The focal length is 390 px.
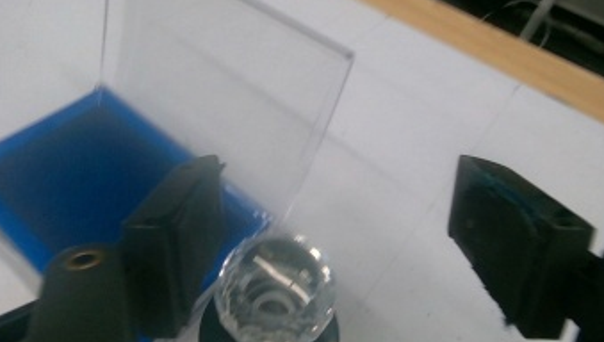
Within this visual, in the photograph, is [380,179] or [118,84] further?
[118,84]

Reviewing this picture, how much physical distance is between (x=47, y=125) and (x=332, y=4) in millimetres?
241

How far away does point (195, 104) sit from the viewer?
24.1 cm

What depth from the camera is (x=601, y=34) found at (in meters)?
1.449

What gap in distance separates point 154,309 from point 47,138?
0.168 m

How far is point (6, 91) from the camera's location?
0.773 ft

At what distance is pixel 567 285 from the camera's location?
71 millimetres

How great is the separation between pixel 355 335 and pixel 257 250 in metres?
0.082

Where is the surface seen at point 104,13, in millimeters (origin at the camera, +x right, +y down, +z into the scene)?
(-151, -121, 296)

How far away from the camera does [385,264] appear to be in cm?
19.0

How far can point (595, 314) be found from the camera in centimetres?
6.3

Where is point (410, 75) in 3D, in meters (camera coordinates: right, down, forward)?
(0.080, -0.070, 0.285)

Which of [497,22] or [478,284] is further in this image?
[497,22]

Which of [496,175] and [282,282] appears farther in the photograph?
[282,282]

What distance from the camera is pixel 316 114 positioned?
0.249 meters

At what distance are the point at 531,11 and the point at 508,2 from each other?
0.102 metres

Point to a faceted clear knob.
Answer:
(280,298)

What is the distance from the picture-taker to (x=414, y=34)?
318 mm
